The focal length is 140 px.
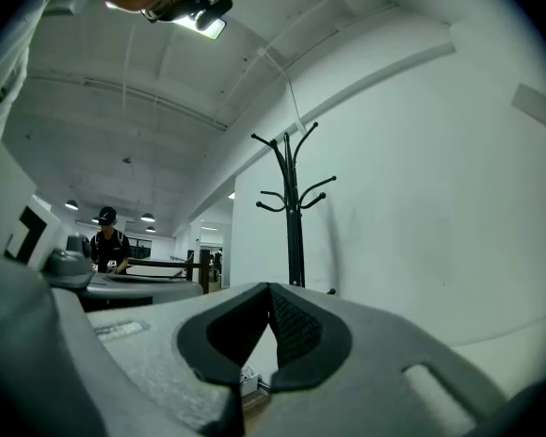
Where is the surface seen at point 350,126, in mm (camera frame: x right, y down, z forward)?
(479, -555, 709)

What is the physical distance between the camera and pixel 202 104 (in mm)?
1838

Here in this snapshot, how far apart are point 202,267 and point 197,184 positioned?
2180 millimetres

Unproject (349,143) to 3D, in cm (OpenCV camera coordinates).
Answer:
(45.1, -43.2, 70.9)

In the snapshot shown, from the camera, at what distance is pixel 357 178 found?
2.177 feet

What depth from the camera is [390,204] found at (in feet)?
1.75

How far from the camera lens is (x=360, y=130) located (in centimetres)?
66.4

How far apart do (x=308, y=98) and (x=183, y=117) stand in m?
2.46

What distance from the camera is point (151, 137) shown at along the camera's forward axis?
7.876 ft

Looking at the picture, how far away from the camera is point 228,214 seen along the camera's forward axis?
510.9 centimetres

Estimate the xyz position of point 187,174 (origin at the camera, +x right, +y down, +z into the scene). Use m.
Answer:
(-2.746, -1.391, 4.023)

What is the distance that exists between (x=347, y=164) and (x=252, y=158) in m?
1.03

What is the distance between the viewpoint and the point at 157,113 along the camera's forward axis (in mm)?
1888

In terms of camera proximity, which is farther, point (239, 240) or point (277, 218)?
point (239, 240)

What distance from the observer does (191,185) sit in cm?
393.7

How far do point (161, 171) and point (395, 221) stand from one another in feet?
17.63

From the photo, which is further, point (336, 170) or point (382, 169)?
point (336, 170)

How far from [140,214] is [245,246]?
7.05m

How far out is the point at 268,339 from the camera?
34.05 inches

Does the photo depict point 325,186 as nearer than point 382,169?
No

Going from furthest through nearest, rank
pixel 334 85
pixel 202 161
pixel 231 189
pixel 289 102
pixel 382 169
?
pixel 202 161, pixel 231 189, pixel 289 102, pixel 334 85, pixel 382 169

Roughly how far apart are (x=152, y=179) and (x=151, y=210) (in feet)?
7.05

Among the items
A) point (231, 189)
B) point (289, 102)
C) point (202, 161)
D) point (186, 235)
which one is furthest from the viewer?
point (186, 235)
